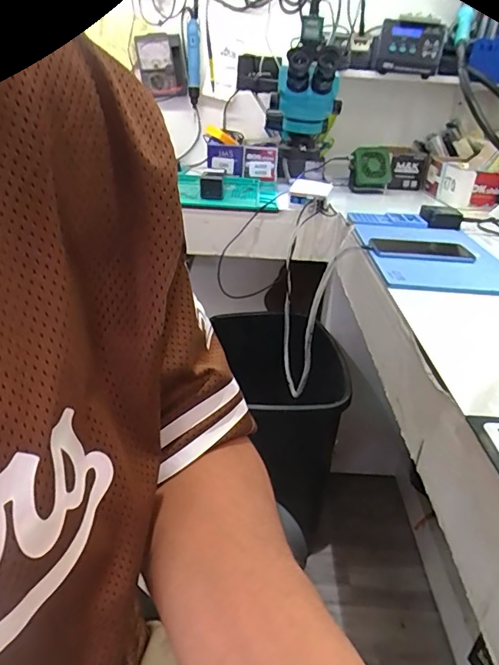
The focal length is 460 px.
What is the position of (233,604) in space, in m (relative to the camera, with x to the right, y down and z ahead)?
(-0.006, 0.111, 0.189)

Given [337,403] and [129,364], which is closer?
[129,364]

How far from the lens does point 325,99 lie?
0.839 metres

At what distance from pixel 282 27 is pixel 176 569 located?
114.6 centimetres

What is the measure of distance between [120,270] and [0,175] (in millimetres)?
62

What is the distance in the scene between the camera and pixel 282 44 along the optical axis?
104.6cm

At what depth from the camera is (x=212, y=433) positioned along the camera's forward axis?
28.3 centimetres

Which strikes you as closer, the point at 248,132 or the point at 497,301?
the point at 497,301

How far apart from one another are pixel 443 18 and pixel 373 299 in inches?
21.75

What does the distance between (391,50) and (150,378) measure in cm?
95.9

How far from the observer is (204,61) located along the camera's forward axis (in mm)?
1092

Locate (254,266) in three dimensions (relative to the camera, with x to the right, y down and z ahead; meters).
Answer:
(0.017, -0.221, 1.537)

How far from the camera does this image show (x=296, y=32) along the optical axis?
3.326 feet

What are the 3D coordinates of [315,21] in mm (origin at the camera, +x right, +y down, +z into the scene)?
(116, -544, 808)

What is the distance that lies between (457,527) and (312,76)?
72.7 centimetres

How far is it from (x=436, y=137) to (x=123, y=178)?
101.7 centimetres

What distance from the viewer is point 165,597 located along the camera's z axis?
229 mm

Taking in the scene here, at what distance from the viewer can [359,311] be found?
0.776 metres

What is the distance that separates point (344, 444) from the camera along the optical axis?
4.345 ft

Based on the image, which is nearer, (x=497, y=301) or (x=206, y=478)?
(x=206, y=478)

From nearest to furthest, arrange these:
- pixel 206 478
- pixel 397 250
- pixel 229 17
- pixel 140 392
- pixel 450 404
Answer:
pixel 140 392
pixel 206 478
pixel 450 404
pixel 397 250
pixel 229 17

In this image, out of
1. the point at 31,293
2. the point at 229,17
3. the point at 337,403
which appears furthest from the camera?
the point at 229,17

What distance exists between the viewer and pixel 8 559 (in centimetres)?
15.8
